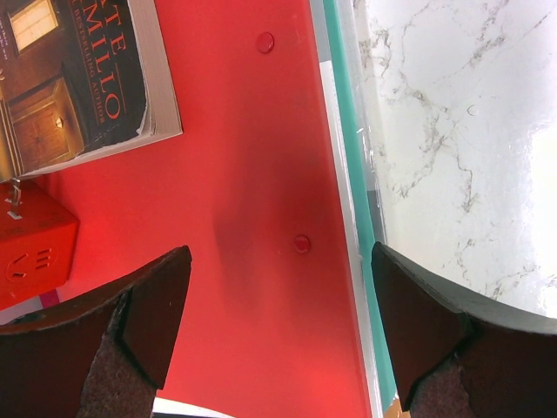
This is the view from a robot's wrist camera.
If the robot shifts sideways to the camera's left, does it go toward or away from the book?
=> toward
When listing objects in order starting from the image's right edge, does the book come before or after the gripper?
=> after
